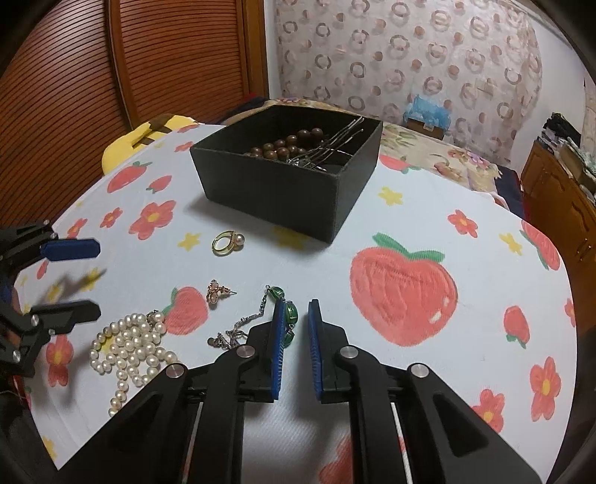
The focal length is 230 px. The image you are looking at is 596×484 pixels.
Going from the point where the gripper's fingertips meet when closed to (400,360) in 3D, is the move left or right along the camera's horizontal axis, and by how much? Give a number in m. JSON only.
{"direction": "right", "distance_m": 0.057}

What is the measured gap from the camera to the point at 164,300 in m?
0.138

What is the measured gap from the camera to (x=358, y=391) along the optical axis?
0.199 feet

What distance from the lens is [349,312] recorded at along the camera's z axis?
13.0 centimetres

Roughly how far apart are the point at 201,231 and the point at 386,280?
14.7 centimetres

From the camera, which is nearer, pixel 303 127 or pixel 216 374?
pixel 216 374

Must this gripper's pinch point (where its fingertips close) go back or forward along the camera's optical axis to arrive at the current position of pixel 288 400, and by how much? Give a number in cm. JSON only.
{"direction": "back", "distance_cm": 3.0}

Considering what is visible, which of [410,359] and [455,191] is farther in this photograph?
[455,191]

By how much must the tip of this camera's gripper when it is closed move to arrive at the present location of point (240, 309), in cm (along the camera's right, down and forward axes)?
(-3.5, -0.1, 0.5)

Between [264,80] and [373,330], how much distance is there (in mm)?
2423

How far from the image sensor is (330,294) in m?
0.138

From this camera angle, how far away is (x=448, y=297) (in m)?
0.130

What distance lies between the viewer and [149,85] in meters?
0.587

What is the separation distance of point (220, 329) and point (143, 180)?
0.250 metres

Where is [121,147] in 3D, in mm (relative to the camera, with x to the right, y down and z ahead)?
(-502, -296, 464)

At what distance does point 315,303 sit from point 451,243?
5.13 inches

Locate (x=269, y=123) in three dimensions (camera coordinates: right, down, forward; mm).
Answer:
(-31, -147, 232)

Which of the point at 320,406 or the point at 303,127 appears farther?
the point at 303,127

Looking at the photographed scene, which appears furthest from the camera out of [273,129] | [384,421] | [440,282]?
[273,129]

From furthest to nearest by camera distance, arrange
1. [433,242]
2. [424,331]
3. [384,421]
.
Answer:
[433,242] → [424,331] → [384,421]

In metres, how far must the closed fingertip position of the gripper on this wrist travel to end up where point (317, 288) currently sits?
0.022

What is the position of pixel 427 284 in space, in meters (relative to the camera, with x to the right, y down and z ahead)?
(0.089, 0.023, 0.138)

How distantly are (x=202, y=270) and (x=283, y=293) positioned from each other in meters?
0.062

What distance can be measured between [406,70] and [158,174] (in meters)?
1.965

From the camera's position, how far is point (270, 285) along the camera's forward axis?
0.144 meters

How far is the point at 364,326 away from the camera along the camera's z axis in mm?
124

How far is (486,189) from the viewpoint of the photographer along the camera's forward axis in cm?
70.5
